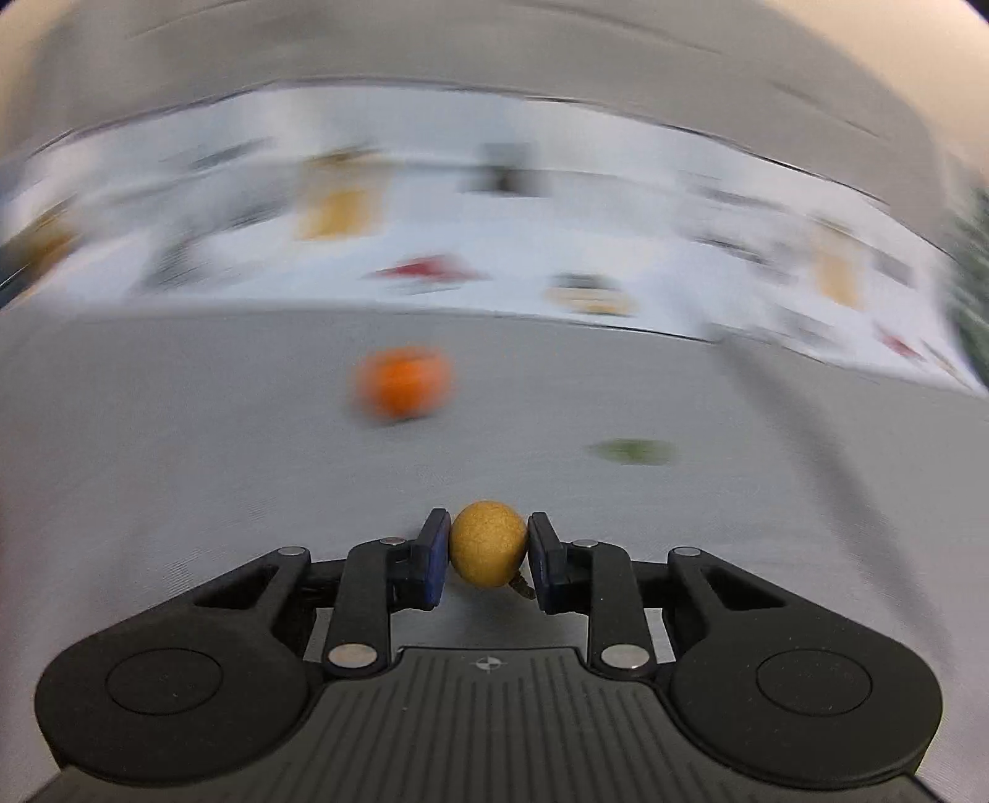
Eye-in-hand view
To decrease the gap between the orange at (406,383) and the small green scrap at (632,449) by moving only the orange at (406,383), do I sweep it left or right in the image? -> Right
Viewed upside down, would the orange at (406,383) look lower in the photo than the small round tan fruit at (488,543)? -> Yes
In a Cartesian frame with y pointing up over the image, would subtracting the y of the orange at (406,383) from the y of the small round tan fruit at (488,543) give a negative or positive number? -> Negative
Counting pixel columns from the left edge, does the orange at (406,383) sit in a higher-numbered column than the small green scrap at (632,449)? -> No
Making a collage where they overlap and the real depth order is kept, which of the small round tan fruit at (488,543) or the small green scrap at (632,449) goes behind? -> The small green scrap
